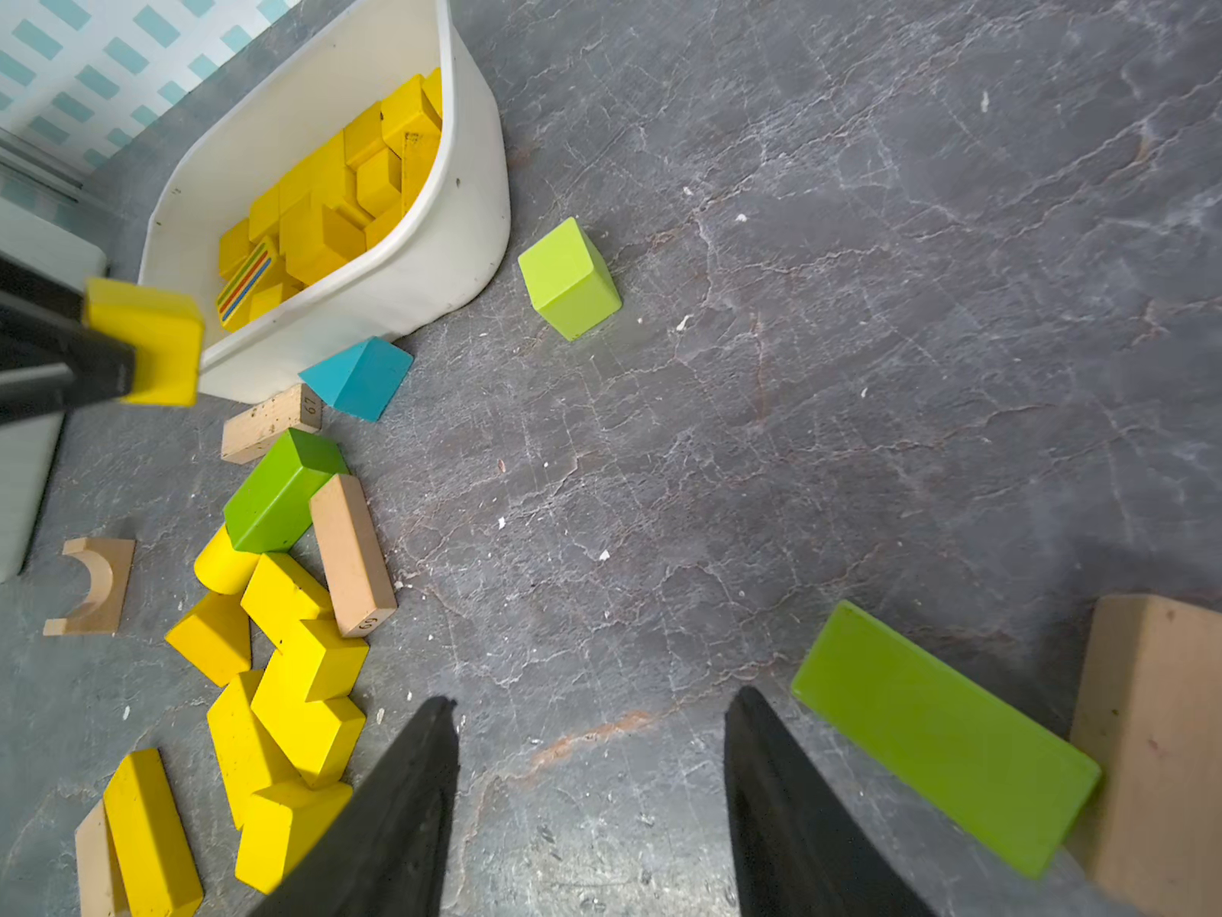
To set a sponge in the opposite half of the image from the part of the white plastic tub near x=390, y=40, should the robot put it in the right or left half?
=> Right
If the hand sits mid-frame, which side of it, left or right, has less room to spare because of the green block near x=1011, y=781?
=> Right
